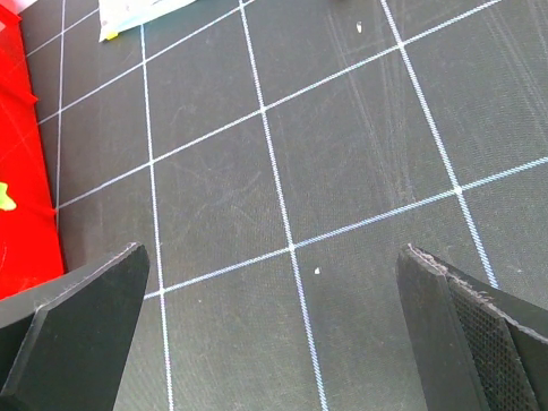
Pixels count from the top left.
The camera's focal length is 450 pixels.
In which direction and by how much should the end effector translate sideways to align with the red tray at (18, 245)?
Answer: Left 19.0 centimeters
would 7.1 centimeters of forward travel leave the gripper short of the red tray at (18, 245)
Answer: Yes
